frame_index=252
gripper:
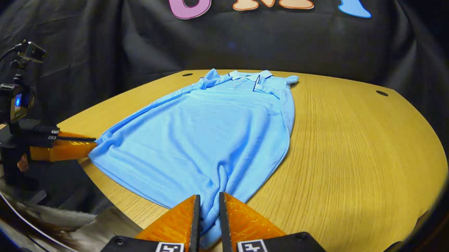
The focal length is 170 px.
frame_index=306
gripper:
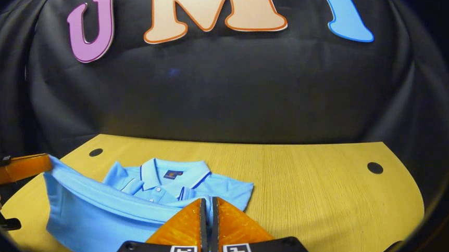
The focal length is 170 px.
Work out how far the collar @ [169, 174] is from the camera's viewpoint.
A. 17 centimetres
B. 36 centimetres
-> B
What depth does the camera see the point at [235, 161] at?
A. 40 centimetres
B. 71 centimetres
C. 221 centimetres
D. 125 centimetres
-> A
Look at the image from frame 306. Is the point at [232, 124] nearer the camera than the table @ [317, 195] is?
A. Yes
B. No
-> B
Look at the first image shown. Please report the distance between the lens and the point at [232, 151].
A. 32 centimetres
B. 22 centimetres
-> B
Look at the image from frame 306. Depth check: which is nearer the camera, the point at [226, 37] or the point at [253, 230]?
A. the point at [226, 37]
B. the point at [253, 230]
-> B
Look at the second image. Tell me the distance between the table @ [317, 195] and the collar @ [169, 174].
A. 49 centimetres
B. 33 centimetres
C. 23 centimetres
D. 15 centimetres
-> B
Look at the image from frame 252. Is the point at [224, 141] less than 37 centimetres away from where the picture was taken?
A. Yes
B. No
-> A
